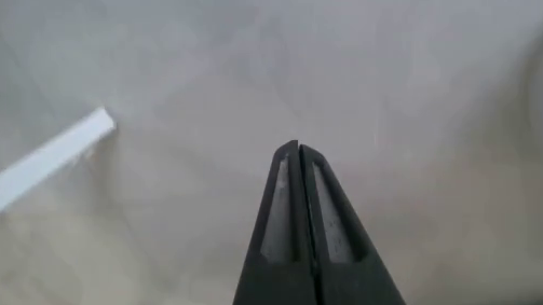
* **relative depth pixel 16,67 wrt pixel 409,149:** 4.4 in
* **pixel 353,40 distance from lens:** 11.4 in
* **pixel 76,185 distance to camera:** 20.9 in
